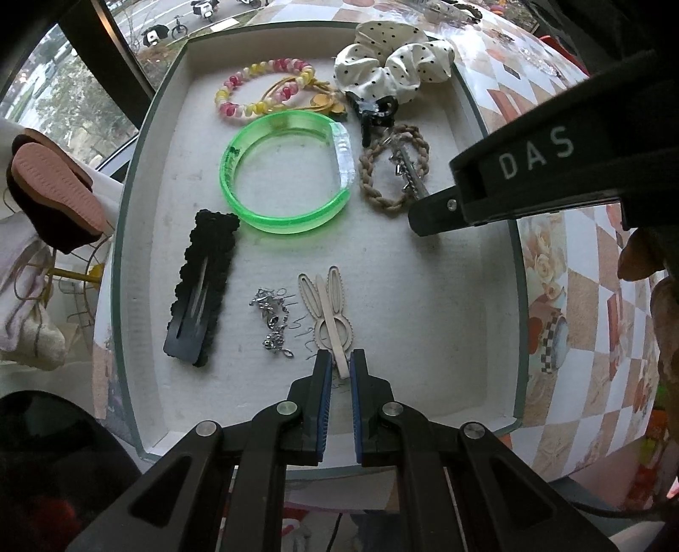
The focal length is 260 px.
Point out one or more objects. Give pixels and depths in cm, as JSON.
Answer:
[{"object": "tray", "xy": [144, 238], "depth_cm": 11.9}, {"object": "silver earrings", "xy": [274, 316], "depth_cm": 13.0}, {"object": "bunny-ear clip", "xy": [329, 316], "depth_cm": 13.1}]

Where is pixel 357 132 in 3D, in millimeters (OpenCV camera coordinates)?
(9, -100, 145)

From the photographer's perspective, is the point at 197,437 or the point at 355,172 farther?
the point at 355,172

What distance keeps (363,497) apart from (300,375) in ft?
0.31

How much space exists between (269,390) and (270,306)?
0.04 metres

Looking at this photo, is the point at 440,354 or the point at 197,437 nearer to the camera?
the point at 197,437

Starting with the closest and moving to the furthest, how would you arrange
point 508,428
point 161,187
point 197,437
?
1. point 197,437
2. point 508,428
3. point 161,187

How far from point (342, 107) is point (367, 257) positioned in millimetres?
102

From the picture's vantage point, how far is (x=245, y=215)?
12.0cm

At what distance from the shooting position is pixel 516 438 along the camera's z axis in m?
0.14

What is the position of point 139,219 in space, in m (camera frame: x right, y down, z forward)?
(-0.116, -0.040, 0.113)

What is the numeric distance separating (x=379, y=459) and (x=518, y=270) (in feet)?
0.38

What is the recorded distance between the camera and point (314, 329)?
0.430 ft

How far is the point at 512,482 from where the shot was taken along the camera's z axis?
0.04m

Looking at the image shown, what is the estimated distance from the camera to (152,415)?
0.11 m

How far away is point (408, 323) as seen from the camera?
13.8 cm

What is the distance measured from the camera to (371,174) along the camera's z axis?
0.471 feet

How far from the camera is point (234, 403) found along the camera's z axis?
0.407ft
